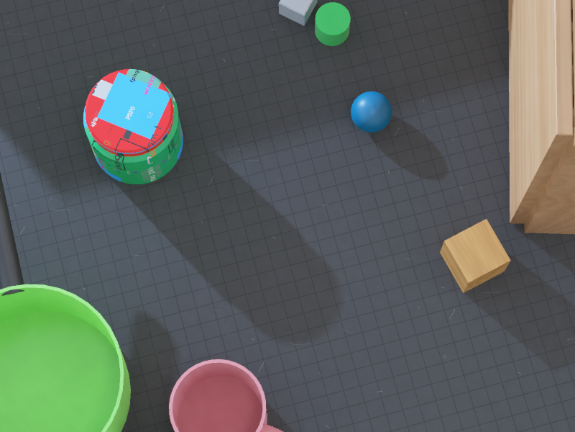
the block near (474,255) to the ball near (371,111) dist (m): 0.17
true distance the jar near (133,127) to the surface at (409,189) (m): 0.28
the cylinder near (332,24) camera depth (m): 1.60
